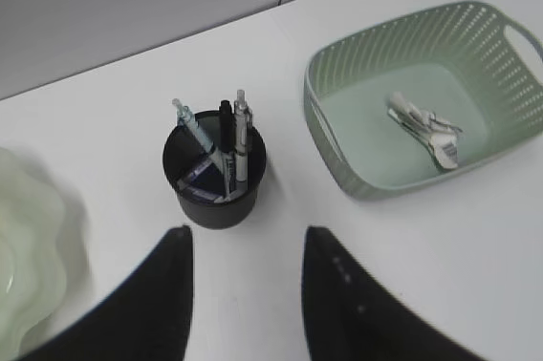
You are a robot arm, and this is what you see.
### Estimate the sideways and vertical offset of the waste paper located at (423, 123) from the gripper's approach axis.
Right by 18.3cm, down by 8.9cm.

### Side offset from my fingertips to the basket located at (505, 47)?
Right by 24.8cm.

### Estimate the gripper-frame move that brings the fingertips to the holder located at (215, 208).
Left by 2.1cm, down by 11.5cm, forward by 22.2cm.

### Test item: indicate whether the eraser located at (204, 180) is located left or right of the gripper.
Left.

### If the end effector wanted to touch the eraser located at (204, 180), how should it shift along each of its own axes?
Left by 3.2cm, down by 10.5cm, forward by 25.0cm.

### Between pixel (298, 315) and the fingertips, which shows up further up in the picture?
The fingertips.

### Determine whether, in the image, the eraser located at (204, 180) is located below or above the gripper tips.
Above.

